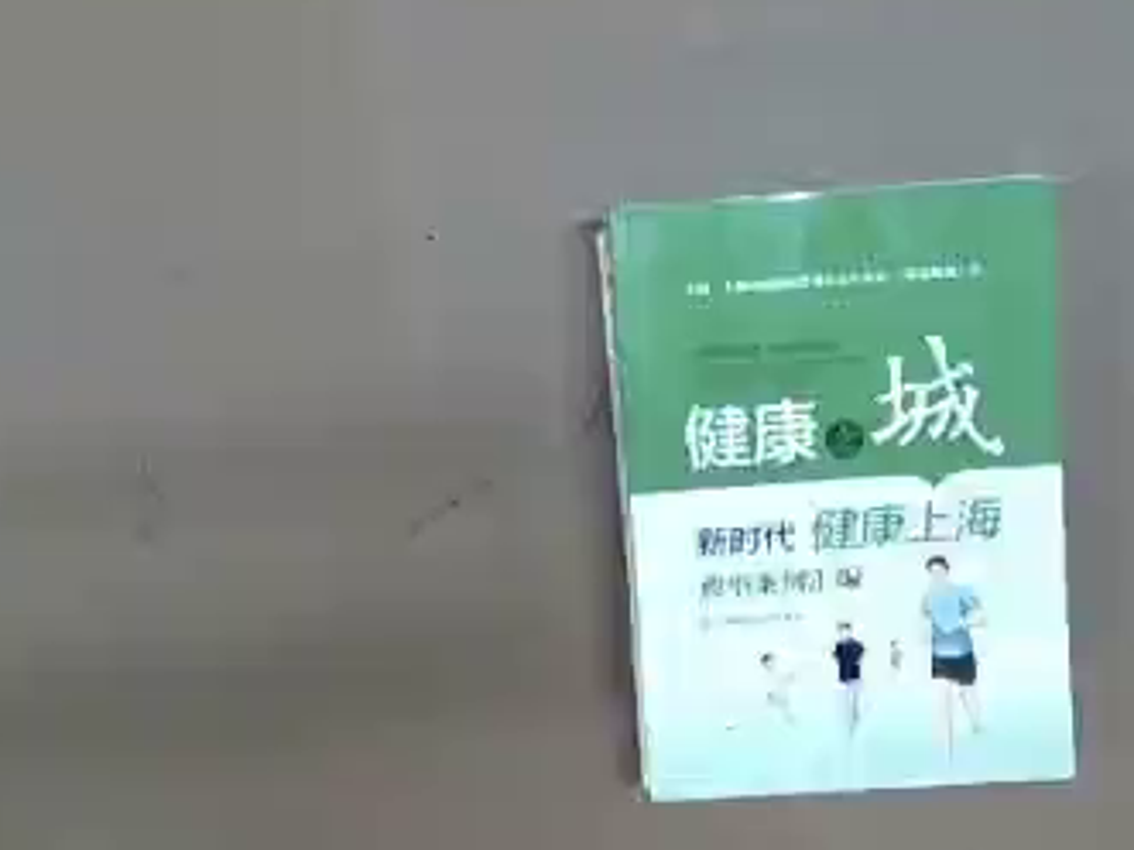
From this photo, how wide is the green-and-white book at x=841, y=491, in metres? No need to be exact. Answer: Approximately 0.18 metres.
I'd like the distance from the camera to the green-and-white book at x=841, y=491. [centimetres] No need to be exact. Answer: About 52 centimetres from the camera.
